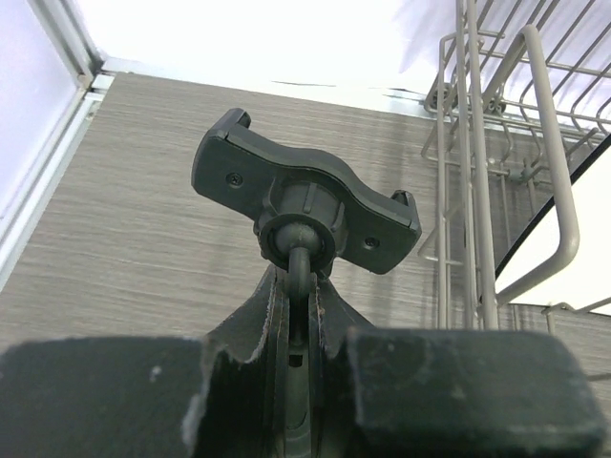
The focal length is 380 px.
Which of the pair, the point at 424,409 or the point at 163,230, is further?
the point at 163,230

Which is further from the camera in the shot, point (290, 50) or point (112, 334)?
point (290, 50)

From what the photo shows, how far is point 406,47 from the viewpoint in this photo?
38.6cm

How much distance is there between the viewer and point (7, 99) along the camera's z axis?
0.36 meters

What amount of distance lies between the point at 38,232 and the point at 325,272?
1.023 feet

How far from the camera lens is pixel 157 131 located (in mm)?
381

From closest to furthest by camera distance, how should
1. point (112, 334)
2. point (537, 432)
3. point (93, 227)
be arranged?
1. point (537, 432)
2. point (112, 334)
3. point (93, 227)

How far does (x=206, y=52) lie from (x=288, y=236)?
0.39 meters

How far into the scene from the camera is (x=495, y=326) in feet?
0.52

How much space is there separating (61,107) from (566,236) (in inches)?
19.75

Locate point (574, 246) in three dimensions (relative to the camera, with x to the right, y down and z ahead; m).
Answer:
(0.091, 0.005, 0.126)

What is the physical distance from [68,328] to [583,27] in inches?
20.38

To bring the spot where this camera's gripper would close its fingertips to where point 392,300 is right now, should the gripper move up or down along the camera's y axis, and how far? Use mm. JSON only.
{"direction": "down", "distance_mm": 40}

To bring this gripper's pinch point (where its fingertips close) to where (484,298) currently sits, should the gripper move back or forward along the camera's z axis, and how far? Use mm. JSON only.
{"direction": "forward", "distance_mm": 19}

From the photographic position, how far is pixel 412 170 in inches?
14.97

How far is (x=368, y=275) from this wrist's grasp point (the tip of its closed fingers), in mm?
187

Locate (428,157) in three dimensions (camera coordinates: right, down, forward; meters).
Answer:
(0.125, -0.075, 0.385)

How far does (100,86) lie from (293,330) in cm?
43.5

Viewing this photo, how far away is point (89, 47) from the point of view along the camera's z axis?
431mm

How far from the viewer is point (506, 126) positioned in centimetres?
38.7

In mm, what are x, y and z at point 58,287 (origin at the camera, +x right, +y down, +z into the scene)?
(-203, 46, 303)

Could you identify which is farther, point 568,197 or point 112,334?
point 112,334

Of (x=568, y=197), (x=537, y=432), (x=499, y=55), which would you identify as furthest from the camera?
(x=499, y=55)

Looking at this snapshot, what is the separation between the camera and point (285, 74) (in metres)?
0.44

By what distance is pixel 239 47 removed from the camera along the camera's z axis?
0.41m

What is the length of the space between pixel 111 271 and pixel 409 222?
27.6 centimetres

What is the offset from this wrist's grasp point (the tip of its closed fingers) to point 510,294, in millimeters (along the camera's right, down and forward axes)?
(89, 9, 8)
